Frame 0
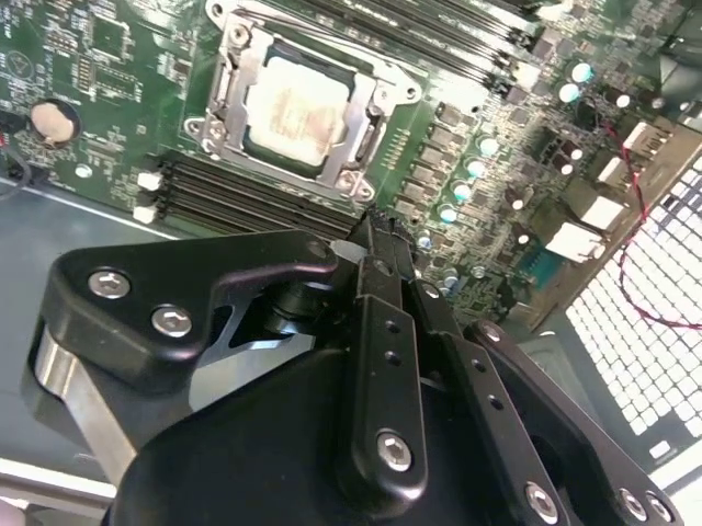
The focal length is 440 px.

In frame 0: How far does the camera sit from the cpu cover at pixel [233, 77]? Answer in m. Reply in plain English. Somewhere near 0.20 m.
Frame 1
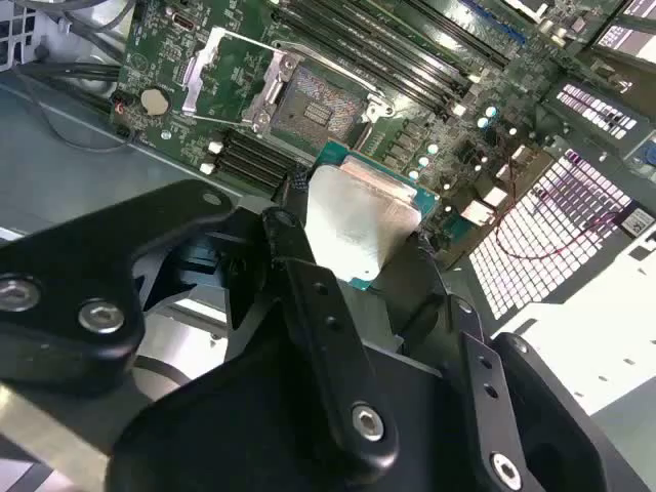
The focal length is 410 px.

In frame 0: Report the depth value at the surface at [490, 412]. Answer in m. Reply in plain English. Depth: 0.08 m.
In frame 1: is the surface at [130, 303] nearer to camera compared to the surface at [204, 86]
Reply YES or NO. YES.
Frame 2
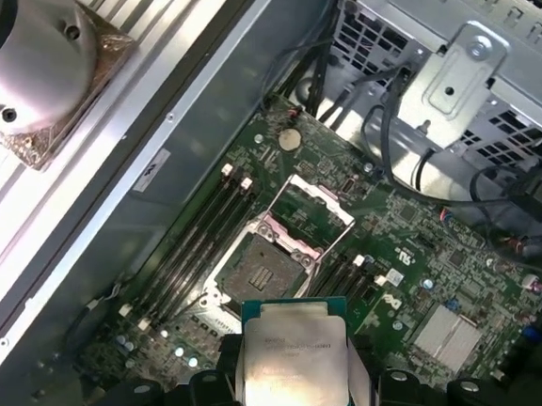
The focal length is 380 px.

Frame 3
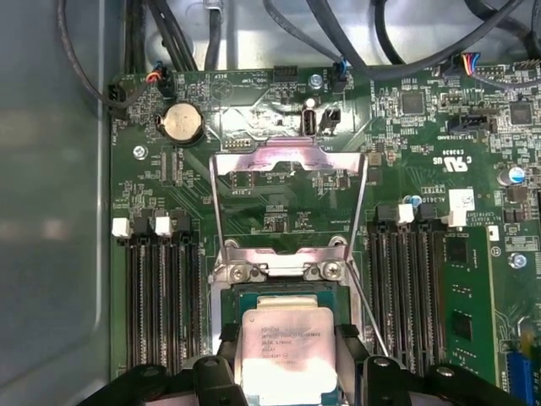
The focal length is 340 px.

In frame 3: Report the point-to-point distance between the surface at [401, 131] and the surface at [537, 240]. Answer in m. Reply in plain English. It's about 0.09 m.
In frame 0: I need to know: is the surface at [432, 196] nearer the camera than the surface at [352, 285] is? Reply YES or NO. NO.
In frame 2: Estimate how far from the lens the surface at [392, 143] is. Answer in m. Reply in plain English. About 0.35 m.
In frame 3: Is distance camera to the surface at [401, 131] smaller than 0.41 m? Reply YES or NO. YES.
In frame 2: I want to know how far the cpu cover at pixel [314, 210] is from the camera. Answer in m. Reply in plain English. It's about 0.33 m away.
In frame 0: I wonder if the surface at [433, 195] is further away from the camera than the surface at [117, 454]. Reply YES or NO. YES.
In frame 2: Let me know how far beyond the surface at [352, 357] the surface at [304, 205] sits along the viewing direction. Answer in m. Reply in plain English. Around 0.19 m deeper.
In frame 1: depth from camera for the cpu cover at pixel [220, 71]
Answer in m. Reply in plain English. It's 0.30 m away.
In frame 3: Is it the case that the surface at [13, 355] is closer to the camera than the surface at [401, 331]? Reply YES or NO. YES.
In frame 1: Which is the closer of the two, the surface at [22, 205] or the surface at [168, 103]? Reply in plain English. The surface at [22, 205] is the nearer one.
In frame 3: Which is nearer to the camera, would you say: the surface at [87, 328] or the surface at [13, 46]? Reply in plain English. The nearer one is the surface at [13, 46].
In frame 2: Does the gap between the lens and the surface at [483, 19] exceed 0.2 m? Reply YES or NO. YES.
